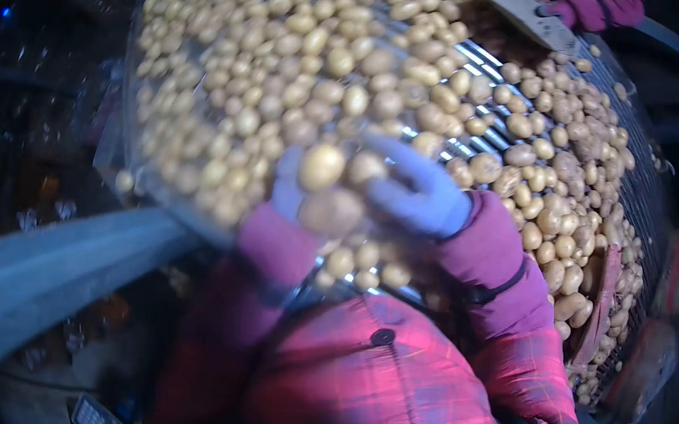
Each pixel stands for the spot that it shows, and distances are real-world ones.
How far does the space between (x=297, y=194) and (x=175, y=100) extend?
31.5cm

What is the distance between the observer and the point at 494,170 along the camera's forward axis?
13.34 inches

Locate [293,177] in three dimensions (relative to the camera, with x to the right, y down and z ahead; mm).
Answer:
(-50, -37, 275)

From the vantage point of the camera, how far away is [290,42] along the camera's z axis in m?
0.337

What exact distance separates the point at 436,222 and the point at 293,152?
0.165 meters

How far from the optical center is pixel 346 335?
20.0 cm

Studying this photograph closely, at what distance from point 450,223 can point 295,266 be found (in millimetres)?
172

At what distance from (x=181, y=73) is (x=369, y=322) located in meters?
0.488

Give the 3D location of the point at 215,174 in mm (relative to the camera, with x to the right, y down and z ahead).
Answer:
(-193, -59, 365)

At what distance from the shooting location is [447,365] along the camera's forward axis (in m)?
0.165

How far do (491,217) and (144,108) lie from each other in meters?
0.566

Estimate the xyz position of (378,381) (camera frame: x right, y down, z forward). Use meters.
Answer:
(0.025, 0.105, 0.134)

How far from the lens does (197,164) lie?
1.195 feet

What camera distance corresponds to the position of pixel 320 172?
257 millimetres

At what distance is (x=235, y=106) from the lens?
355 millimetres

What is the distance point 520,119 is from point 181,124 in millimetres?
584

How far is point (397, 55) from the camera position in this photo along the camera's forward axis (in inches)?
14.24

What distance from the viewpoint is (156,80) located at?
1.137ft
